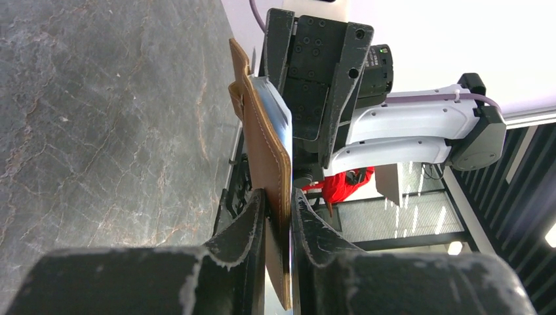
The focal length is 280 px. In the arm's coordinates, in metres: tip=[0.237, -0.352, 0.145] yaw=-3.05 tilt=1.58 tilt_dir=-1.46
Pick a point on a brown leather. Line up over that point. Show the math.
Brown leather: at (267, 153)
Where the gripper would land: (68, 229)
Error right in the picture: about -0.038 m, ignoring height (the point only appears right of the landing spot because of the viewpoint)
Error up in the picture: about -0.007 m, ignoring height (the point only appears above the landing spot because of the viewpoint)
Picture right, in the arm's axes = (cos(yaw), sin(yaw)) = (cos(-3.05), sin(-3.05)) = (-0.996, -0.091)
Picture up, in the arm's axes = (-sin(yaw), cos(yaw)) = (0.091, -0.996)
Move = error right * picture right + error up * picture up = -0.038 * (-0.996, -0.091) + (-0.007) * (0.091, -0.996) = (0.037, 0.010) m
Goal = tip + move = (0.237, -0.352) + (0.037, 0.010) = (0.274, -0.342) m
Length of the move = sqrt(0.037^2 + 0.010^2) = 0.038 m
Lined up before moving (within 0.02 m)? 0.038 >= 0.02, so no
